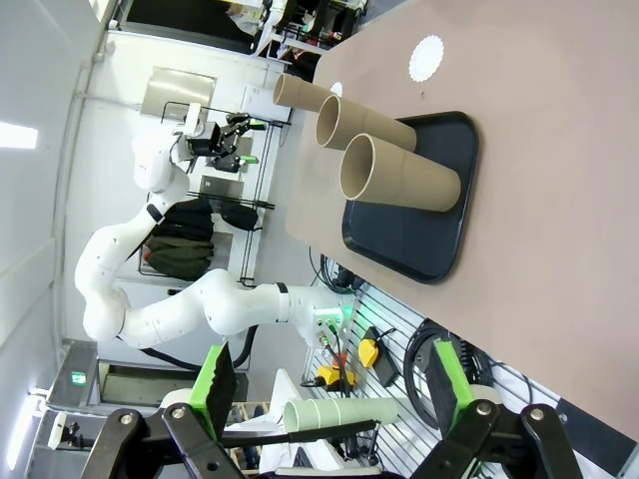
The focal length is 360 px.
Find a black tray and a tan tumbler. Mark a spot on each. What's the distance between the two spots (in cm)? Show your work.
Black tray: at (413, 241), depth ≈ 57.4 cm
Tan tumbler: at (382, 174), depth ≈ 41.7 cm
Offset in the image plane ≈ 11.0 cm
Depth offset = 57.4 − 41.7 = 15.7 cm
Distance = √(offset in the image plane² + depth offset²) = √(11.0² + 15.7²) = 19.2 cm
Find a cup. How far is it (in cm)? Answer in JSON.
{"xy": [294, 92], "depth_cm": 84.6}
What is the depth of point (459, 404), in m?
0.099
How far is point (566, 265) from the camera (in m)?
0.327
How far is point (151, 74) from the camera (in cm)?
360.5
